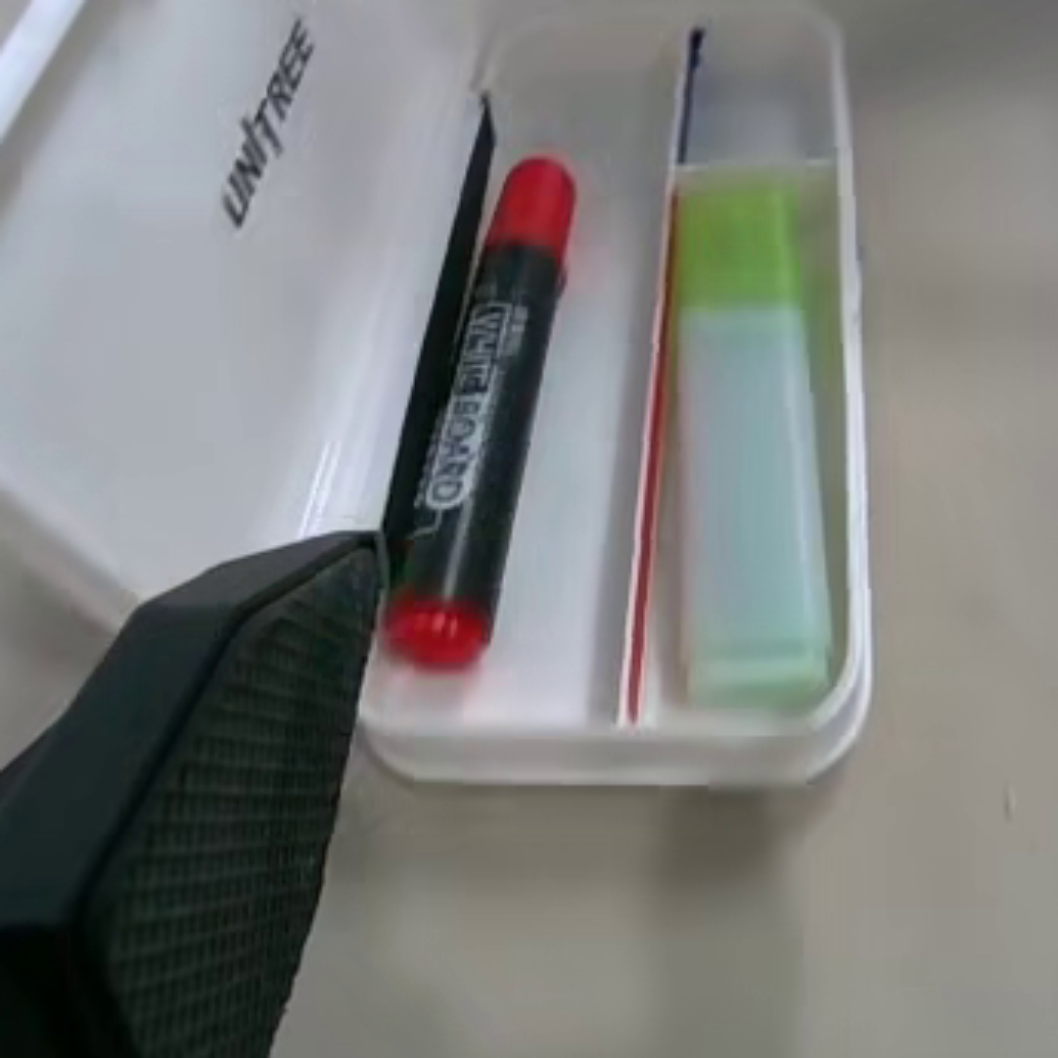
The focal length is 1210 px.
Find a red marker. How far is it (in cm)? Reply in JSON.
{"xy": [440, 621], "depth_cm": 19.5}
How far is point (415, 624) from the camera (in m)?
0.195
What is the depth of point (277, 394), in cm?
19.2
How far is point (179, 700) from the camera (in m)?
0.069
